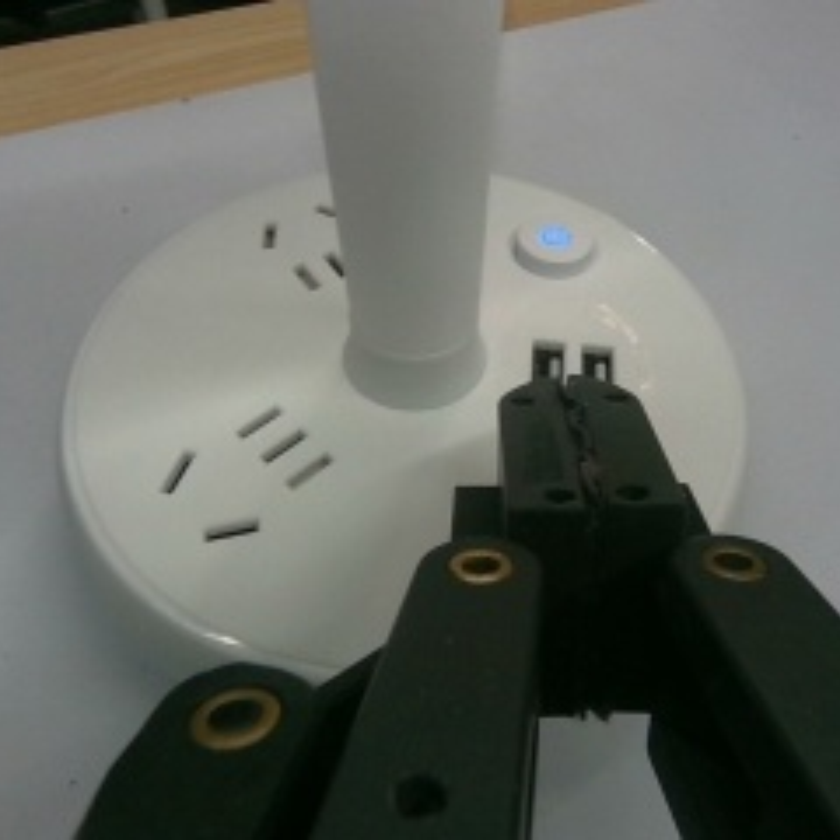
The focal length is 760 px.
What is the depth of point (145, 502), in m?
0.11
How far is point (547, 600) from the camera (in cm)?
7.8
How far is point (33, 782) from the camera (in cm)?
11.6
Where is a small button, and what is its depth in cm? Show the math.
Position in the image: (554, 243)
Opposite edges: (516, 250), (593, 250)
Apparent size = 593 - 516 = 77 px
Physical size ≈ 1.5 cm
Distance = focal length × physical size / apparent size = 760 × 1.5 / 77 = 14.8 cm
